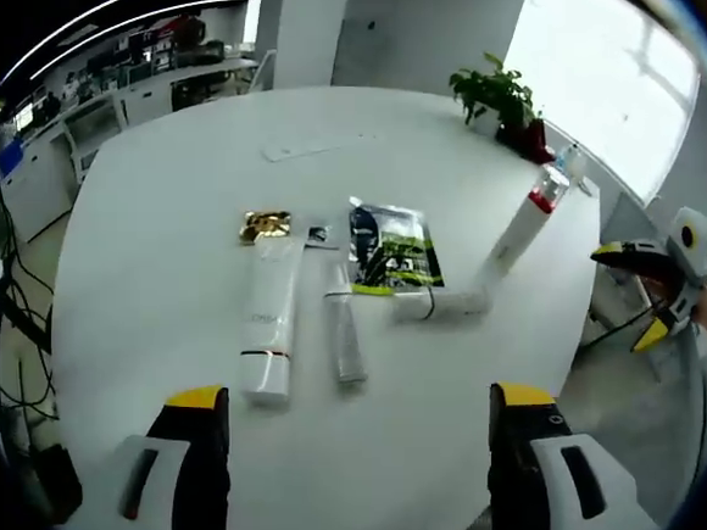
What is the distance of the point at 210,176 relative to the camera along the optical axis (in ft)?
1.26

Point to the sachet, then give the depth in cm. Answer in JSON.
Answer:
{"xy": [391, 247], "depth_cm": 32.5}

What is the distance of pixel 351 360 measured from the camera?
0.659ft

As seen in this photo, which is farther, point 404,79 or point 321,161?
point 404,79

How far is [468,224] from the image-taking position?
0.40 meters

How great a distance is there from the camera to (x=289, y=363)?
0.22m

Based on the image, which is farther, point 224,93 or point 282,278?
point 224,93

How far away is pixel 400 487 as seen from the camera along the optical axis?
0.507 feet

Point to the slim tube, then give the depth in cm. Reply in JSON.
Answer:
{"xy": [348, 340], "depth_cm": 21.2}

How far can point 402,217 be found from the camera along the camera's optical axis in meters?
0.37

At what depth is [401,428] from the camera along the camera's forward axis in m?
0.19

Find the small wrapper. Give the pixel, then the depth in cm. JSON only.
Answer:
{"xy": [265, 226], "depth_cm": 32.2}

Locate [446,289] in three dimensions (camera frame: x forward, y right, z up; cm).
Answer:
(26.6, 10.0, -2.6)

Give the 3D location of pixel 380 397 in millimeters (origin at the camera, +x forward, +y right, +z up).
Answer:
(209, 24, -119)

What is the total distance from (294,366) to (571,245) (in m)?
0.63

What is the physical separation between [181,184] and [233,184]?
0.11m

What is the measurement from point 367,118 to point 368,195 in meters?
0.42

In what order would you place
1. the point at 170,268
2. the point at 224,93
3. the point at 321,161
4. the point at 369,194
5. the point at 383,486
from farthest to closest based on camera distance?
the point at 224,93
the point at 321,161
the point at 369,194
the point at 170,268
the point at 383,486

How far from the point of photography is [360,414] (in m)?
0.20

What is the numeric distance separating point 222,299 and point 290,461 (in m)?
0.17

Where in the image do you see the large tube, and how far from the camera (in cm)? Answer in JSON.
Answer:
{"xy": [268, 327], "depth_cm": 20.7}
